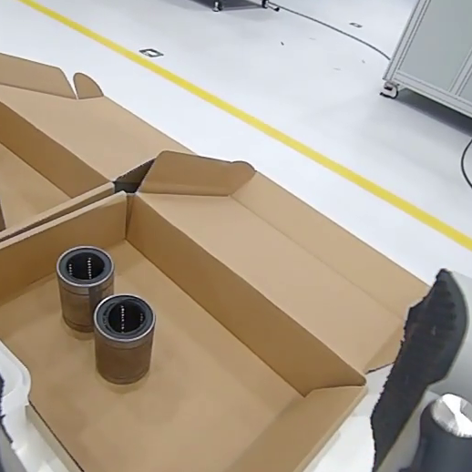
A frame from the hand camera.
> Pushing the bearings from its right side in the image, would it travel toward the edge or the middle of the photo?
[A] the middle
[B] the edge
B
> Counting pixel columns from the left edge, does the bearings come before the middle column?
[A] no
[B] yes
B
